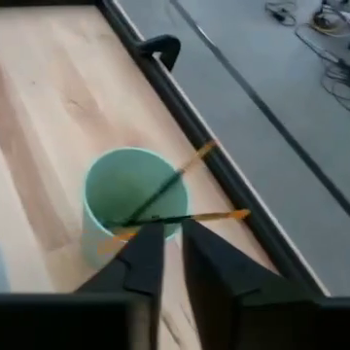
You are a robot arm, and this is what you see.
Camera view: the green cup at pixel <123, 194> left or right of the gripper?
left

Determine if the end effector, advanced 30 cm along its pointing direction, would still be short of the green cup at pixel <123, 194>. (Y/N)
N

